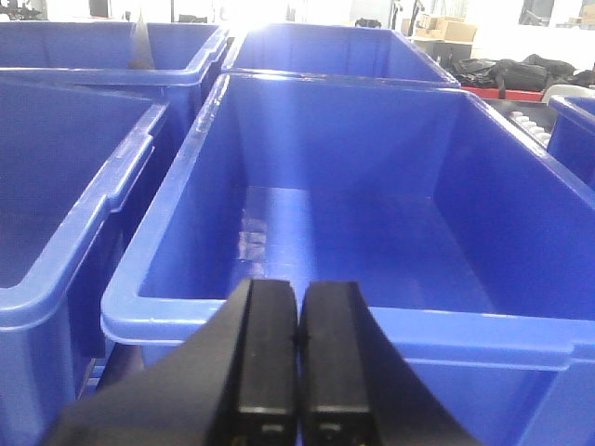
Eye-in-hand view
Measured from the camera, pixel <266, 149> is 67 cm away.
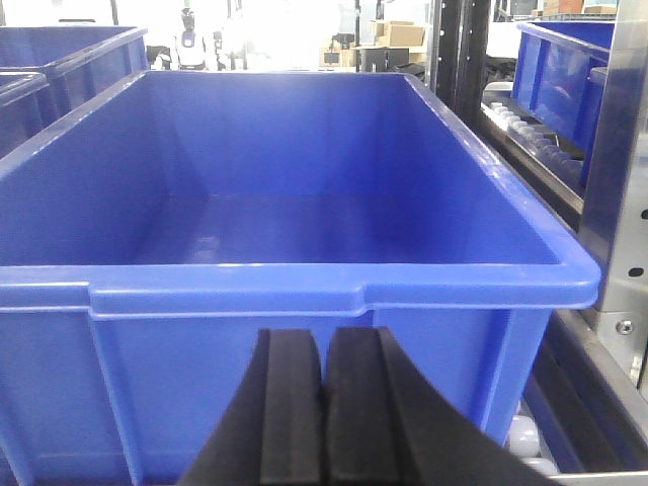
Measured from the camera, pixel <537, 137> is 102 cm away.
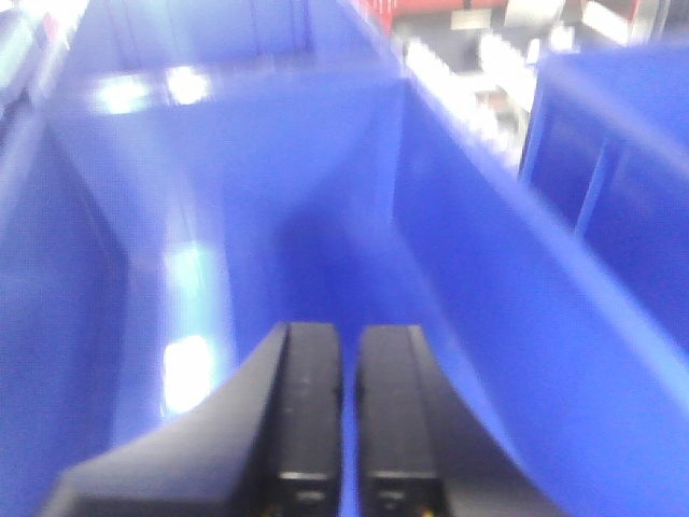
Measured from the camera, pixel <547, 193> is 54 cm away.
